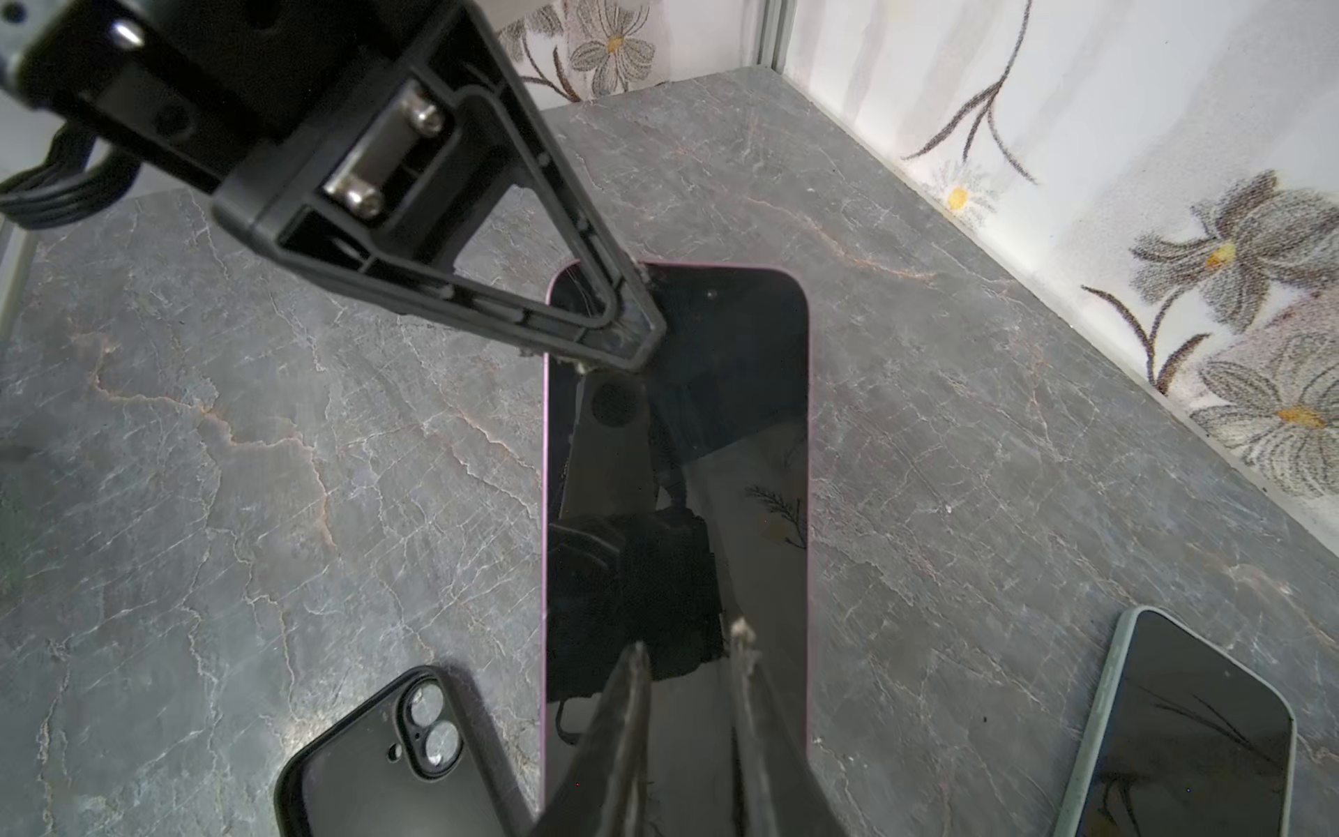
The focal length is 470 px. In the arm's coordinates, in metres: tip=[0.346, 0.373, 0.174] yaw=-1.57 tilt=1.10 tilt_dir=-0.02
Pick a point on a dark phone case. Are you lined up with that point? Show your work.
Dark phone case: at (346, 792)
Spot straight below the gripper: (666, 727)
Error right in the image ~ -0.139 m
Error up in the image ~ -0.022 m
Image right, in the arm's axes = (cos(yaw), sin(yaw)) = (cos(-1.57), sin(-1.57)) = (0.001, -1.000)
Image up, in the arm's axes = (-sin(yaw), cos(yaw)) = (1.000, 0.001)
Move = error right * image right + error up * image up = -0.139 * (0.001, -1.000) + (-0.022) * (1.000, 0.001) = (-0.022, 0.139) m
New position = tip + move = (0.346, 0.373) + (-0.022, 0.139) = (0.324, 0.512) m
Length of the move = sqrt((-0.022)**2 + 0.139**2) = 0.141 m
Lined up (within 0.02 m)? 0.141 >= 0.02, so no
